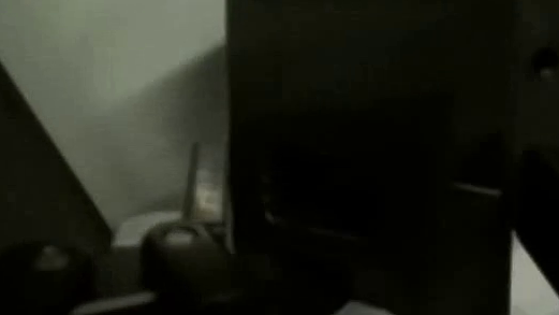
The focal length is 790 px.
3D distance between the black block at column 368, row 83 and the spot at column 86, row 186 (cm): 8.6
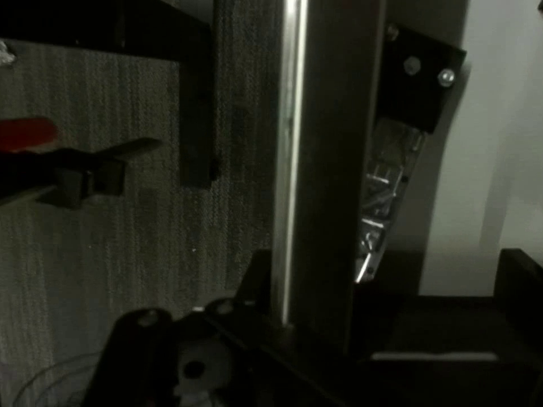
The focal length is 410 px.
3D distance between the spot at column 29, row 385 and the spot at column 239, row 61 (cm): 109.3
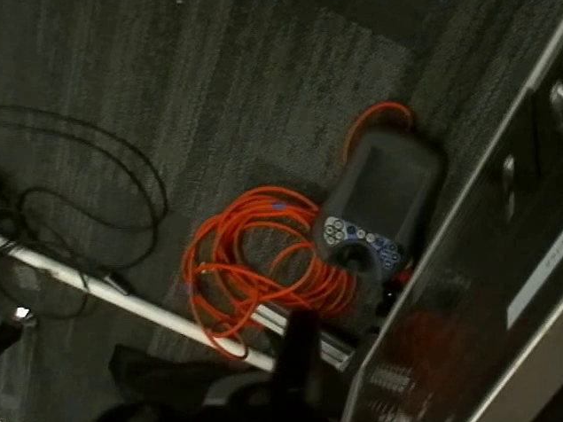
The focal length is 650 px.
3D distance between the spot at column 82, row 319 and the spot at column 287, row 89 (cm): 80.6
